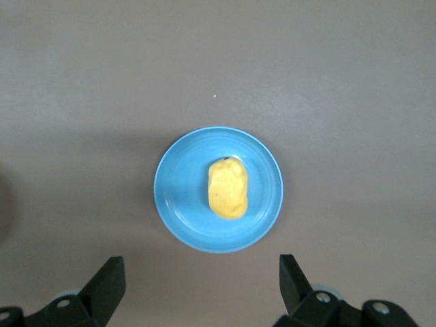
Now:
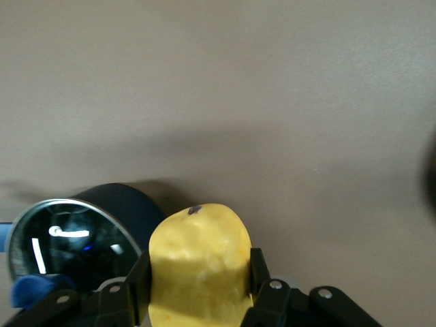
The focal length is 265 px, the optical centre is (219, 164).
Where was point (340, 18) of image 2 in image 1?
[113, 71]
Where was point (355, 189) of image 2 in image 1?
[113, 184]
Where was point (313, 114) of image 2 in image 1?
[91, 128]
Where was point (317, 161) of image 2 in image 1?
[91, 161]
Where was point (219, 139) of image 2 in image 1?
[28, 133]
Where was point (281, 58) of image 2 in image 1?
[74, 87]
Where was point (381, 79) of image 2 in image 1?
[133, 115]
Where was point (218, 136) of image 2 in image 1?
[27, 131]
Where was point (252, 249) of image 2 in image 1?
on the gripper
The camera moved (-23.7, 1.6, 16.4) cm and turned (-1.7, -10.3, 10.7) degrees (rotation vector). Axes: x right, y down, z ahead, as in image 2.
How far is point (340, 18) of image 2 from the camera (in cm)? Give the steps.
In image 1: (113, 71)
Lens distortion: small
Without the rotation = (113, 71) rotated by (1.7, 10.3, -10.7) degrees = (149, 84)
Disparity in x = 149 - 340 = -191 px
Pixels from centre = 149 - 219 = -70 px
Depth = (focal length × move right - pixels from centre × move ahead) / disparity = (265 × (-23.7) - (-70) × 16.4) / (-191) = (-6280.5 - (-1148)) / (-191) = -5132.5 / (-191) = 26.9 cm
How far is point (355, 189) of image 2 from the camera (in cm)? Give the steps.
In image 1: (113, 184)
Lens distortion: small
Without the rotation = (113, 184) rotated by (1.7, 10.3, -10.7) degrees = (169, 189)
Disparity in x = 169 - 355 = -186 px
Pixels from centre = 169 - 219 = -50 px
Depth = (focal length × move right - pixels from centre × move ahead) / disparity = (265 × (-23.7) - (-50) × 16.4) / (-186) = (-6280.5 - (-820)) / (-186) = -5460.5 / (-186) = 29.4 cm
